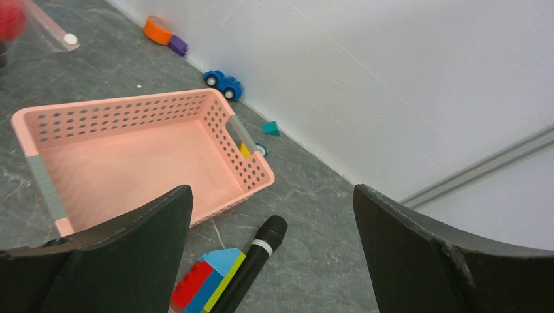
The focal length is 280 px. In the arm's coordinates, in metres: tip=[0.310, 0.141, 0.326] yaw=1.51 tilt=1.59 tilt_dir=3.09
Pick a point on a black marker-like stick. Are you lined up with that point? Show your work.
Black marker-like stick: at (270, 235)
Spot straight below the gripper: (148, 307)
Error right in the picture ≈ 0.154 m
Error up in the picture ≈ 0.121 m
Picture right, in the arm's axes = (cos(yaw), sin(yaw)) = (cos(1.51), sin(1.51)) = (0.061, 0.998)
Picture up, in the arm's axes = (-sin(yaw), cos(yaw)) = (-0.998, 0.061)
Move = error right × picture right + error up × picture up = 0.154 × (0.061, 0.998) + 0.121 × (-0.998, 0.061) = (-0.111, 0.161) m
New position = tip + move = (0.310, 0.141) + (-0.111, 0.161) = (0.199, 0.302) m
Distance to move = √((-0.111)² + 0.161²) = 0.196 m
Lined up (within 0.02 m)? 0.196 ≥ 0.02, so no
